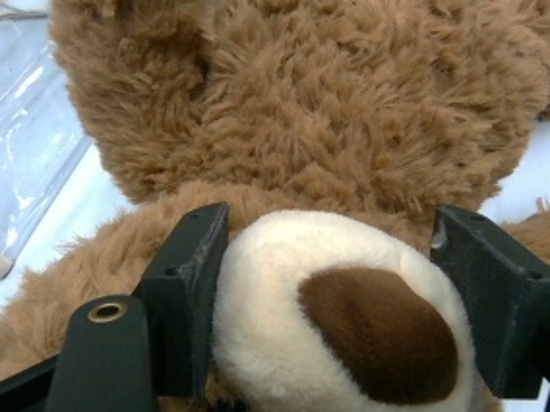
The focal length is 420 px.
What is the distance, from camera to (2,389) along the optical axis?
0.062 meters

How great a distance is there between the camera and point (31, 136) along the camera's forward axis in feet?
1.002

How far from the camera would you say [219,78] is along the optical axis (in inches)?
6.26

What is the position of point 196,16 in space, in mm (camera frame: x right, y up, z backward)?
(-27, 65, -144)

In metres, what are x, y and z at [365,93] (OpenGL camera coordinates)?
(0.033, 0.041, -0.151)

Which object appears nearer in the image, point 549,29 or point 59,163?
point 549,29

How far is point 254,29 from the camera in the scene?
158 millimetres

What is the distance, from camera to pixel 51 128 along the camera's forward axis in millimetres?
305

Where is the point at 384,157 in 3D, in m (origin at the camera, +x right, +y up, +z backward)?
(0.039, 0.017, -0.146)

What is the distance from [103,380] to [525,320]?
6.4cm

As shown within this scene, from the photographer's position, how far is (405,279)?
0.284 feet

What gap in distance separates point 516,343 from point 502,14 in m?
0.153

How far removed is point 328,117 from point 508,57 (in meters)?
0.081

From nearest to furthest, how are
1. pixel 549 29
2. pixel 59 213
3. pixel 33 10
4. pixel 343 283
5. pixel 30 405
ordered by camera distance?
pixel 30 405 < pixel 343 283 < pixel 549 29 < pixel 59 213 < pixel 33 10

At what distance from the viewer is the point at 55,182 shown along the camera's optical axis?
0.901ft

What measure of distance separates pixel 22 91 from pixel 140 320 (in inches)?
13.51

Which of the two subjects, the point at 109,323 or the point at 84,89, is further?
the point at 84,89

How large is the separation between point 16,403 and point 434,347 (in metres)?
0.069

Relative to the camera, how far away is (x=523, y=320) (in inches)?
2.65

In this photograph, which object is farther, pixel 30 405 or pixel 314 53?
pixel 314 53

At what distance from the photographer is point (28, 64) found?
35.7 cm

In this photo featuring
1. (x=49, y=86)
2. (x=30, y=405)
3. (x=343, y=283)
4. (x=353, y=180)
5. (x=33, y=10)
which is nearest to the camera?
(x=30, y=405)
